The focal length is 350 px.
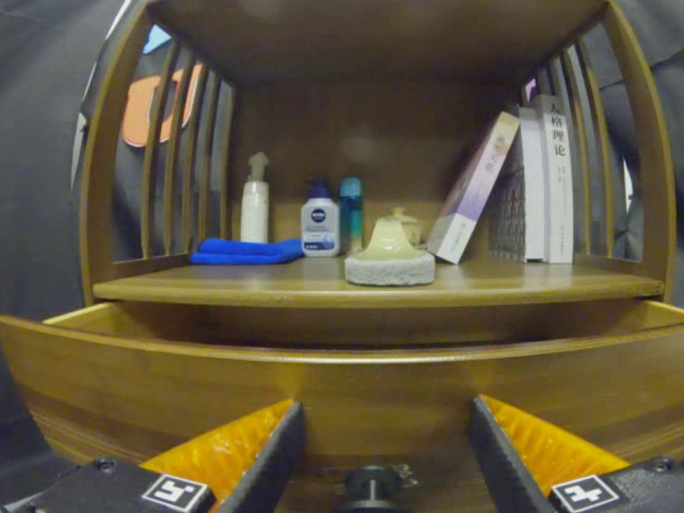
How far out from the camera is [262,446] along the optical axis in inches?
4.10

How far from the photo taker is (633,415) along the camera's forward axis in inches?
4.97

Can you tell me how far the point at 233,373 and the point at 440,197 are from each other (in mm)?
513

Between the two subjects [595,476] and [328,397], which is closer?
[595,476]

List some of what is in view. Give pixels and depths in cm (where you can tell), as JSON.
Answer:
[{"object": "white pump bottle", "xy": [255, 201], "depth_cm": 55.9}, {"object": "folded blue cloth", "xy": [248, 251], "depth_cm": 47.0}, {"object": "countertop", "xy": [557, 282]}, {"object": "small white bottle", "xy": [320, 224], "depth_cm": 55.8}]

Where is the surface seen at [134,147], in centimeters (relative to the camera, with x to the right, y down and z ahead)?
(-69.5, -40.7, 94.8)

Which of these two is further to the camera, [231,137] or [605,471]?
[231,137]

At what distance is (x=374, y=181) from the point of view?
586 mm

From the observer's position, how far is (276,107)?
0.59 meters

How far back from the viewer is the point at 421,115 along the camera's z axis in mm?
567

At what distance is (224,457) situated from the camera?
93mm

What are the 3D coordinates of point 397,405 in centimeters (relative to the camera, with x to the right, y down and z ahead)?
(2.2, 7.4, 13.9)

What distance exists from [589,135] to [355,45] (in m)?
0.37

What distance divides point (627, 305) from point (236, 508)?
340 mm

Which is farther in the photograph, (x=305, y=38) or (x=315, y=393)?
(x=305, y=38)

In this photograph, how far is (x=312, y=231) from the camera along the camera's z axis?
561 millimetres

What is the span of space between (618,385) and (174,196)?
0.50 meters

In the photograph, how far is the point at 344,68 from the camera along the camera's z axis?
0.53 m
